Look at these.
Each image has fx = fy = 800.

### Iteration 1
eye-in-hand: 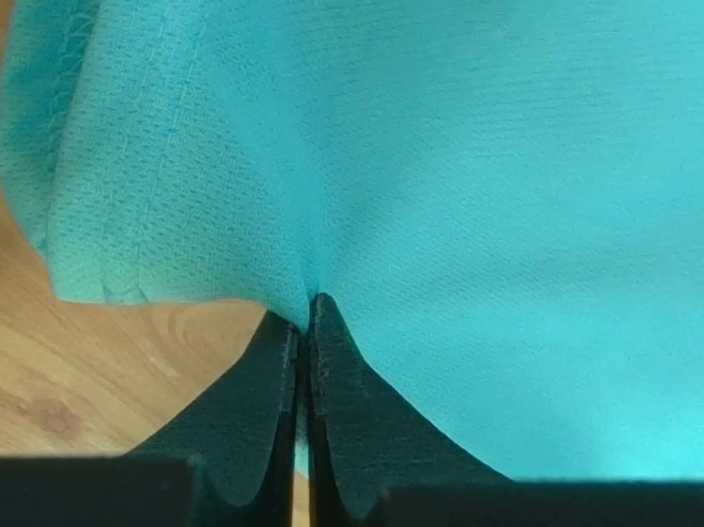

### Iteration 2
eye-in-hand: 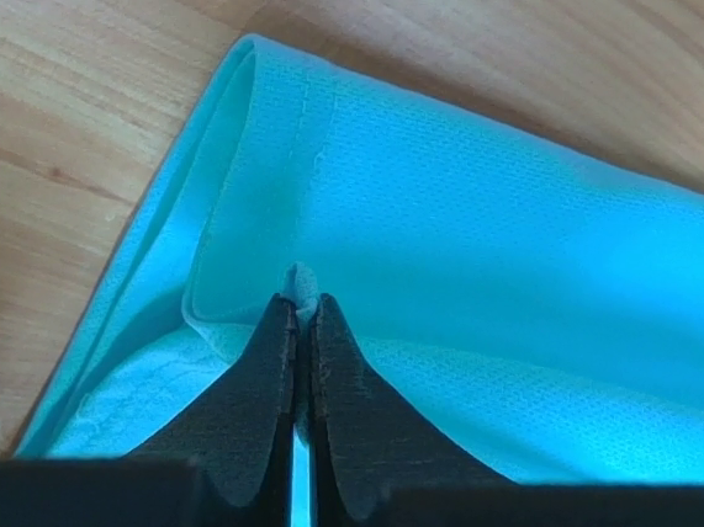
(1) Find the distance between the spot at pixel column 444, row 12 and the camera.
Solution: ~16.8 centimeters
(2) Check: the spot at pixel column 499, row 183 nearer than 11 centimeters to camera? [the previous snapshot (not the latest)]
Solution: no
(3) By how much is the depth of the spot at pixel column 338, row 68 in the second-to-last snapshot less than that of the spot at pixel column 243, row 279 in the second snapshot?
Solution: 2.7 centimeters
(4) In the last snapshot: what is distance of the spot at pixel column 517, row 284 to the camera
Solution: ~20.3 centimeters
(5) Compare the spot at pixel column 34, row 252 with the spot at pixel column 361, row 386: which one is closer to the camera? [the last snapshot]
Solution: the spot at pixel column 361, row 386
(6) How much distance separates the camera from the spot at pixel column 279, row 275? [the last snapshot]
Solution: ~18.5 centimeters
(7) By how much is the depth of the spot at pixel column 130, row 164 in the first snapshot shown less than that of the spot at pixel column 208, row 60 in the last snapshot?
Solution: 2.3 centimeters
